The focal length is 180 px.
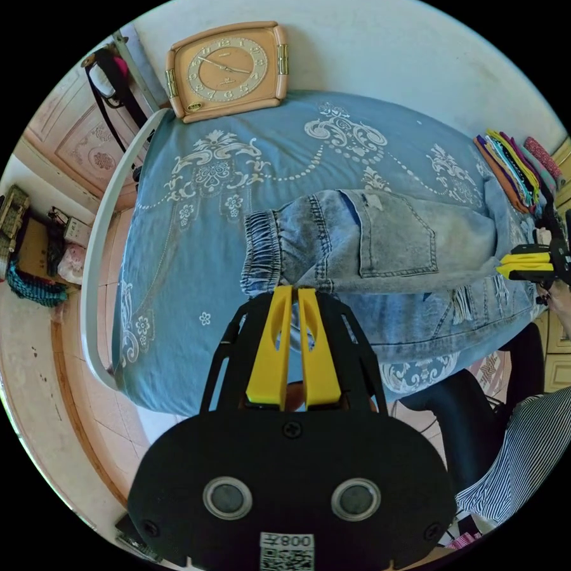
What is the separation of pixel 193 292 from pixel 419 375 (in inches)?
17.62

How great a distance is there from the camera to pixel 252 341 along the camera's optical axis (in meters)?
0.082

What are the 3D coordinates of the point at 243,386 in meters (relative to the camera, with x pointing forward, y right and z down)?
(0.063, -0.017, 0.040)

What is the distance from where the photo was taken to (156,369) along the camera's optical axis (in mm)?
264

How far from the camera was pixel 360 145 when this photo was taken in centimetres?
35.9

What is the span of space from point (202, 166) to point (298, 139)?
0.245 m

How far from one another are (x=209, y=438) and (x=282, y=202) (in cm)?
35.5

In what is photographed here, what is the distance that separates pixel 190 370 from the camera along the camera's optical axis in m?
0.266

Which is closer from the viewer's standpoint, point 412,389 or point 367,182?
point 412,389

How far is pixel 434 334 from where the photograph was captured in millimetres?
254

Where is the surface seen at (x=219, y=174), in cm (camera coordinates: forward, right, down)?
(34.6, -15.0, -25.3)

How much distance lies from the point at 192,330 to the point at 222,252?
0.148 metres

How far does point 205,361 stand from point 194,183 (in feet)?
1.237

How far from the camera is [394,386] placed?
0.253m

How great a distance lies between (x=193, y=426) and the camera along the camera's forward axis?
44 millimetres

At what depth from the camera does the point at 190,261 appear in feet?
1.005

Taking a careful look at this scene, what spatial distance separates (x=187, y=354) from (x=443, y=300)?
1.592ft

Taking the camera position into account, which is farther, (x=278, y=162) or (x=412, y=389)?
(x=278, y=162)

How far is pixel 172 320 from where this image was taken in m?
0.285

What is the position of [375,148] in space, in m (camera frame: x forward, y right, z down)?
(0.358, 0.237, -0.374)

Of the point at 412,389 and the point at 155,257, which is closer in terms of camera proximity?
the point at 412,389
